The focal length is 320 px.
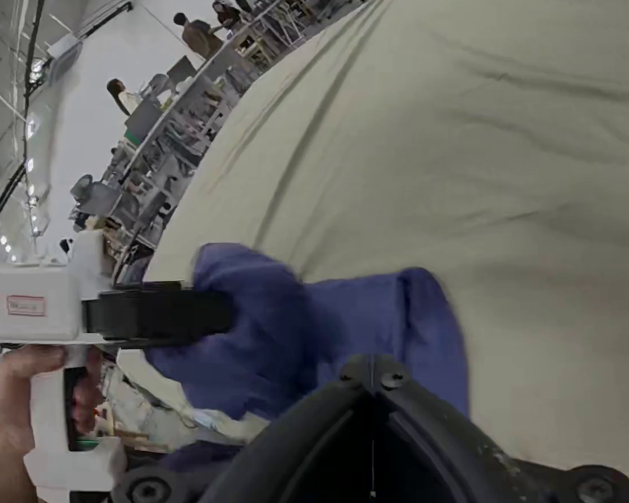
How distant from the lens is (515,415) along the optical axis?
175 millimetres

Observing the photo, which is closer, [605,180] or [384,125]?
[605,180]

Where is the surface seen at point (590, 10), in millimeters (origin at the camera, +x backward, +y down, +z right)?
(-245, -341, 377)

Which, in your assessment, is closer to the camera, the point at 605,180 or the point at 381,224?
the point at 605,180

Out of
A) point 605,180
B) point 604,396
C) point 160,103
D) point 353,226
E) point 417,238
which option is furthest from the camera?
point 160,103

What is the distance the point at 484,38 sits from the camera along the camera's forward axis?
1.263 feet

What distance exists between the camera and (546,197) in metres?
0.223

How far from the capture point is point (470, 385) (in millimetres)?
209

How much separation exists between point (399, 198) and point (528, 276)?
0.180 m

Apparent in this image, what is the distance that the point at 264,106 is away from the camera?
104.1cm

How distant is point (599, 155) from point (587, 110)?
0.063 metres

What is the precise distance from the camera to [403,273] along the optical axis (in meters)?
0.290

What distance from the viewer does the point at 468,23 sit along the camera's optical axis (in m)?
0.439

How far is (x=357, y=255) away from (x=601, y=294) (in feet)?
0.822

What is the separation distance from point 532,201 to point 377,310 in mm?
170

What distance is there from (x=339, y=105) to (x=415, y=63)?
0.178 m

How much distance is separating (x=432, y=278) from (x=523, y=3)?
1.711 feet

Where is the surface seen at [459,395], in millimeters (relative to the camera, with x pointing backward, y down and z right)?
(-209, 110, 102)

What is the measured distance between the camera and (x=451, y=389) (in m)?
0.214

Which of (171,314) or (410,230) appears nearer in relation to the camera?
(171,314)

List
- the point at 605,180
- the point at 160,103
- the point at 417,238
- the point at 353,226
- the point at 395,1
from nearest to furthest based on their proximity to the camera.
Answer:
the point at 605,180, the point at 417,238, the point at 353,226, the point at 395,1, the point at 160,103

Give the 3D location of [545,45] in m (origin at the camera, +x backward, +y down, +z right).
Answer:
(-0.287, -0.273, 0.296)

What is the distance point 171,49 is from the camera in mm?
7328
